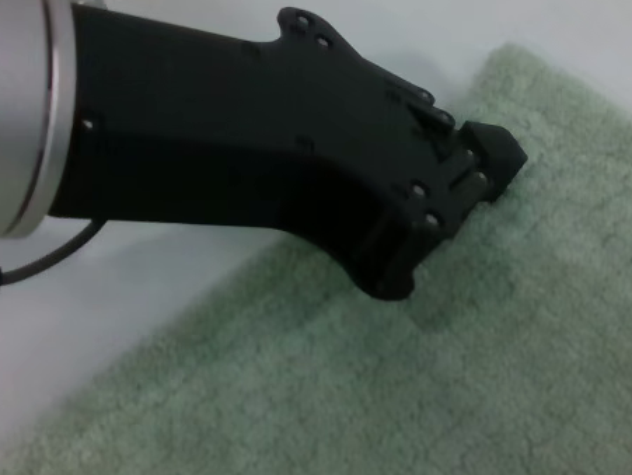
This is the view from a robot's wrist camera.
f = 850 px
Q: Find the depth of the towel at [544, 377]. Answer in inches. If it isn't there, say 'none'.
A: 8.7 inches.
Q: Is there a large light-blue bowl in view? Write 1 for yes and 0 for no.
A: 0
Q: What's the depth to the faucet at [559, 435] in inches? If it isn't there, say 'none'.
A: none
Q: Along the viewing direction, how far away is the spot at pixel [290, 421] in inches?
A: 8.9 inches.
